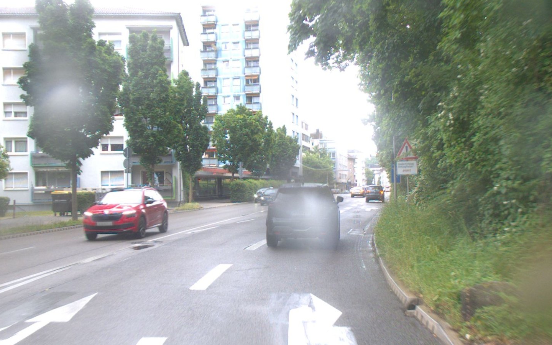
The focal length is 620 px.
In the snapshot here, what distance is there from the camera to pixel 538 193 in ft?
24.8

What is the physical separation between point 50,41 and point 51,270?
20632 mm

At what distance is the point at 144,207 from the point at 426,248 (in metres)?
11.4

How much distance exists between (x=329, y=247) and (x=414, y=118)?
386 cm

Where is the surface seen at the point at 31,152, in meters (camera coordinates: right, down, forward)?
(-20.11, -1.54, 50.93)

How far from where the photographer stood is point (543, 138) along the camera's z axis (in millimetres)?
7551

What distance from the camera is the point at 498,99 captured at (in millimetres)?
9043

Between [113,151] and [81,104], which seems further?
[113,151]

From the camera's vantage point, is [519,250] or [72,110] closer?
[519,250]

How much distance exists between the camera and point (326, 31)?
38.8 feet

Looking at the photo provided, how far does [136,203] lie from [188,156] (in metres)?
29.0

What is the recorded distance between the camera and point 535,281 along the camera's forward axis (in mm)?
6299

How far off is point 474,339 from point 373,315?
167cm

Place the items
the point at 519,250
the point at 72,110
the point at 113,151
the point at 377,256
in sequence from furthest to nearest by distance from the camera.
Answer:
the point at 113,151, the point at 72,110, the point at 377,256, the point at 519,250

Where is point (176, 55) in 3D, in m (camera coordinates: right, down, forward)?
(-8.42, -9.40, 52.28)

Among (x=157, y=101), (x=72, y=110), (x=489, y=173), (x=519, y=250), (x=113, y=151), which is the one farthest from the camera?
(x=113, y=151)

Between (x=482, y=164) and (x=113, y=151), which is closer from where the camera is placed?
(x=482, y=164)

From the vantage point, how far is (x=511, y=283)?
655 centimetres

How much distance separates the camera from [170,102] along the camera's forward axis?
4264 cm

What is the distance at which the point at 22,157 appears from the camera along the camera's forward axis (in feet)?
168

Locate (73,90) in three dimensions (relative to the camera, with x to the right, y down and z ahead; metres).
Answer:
(-8.80, -3.38, 26.89)

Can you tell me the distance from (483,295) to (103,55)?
25232mm

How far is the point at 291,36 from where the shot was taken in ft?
44.7
